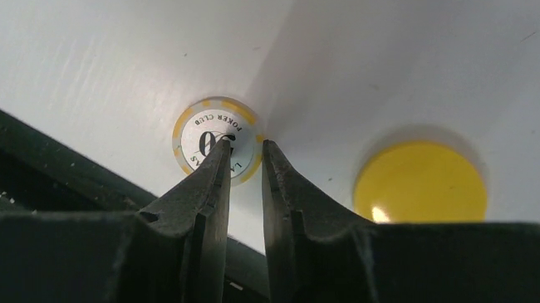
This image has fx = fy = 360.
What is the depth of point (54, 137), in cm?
16.9
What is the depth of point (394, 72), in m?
0.14
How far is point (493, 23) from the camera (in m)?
0.13
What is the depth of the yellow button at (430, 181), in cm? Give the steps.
True size ≈ 4.6 cm
Edges: (356, 181), (482, 181)
Apparent size = 482 - 356 = 126 px
Distance = focal length · true size / apparent size = 360 · 4.6 / 126 = 13.1 cm
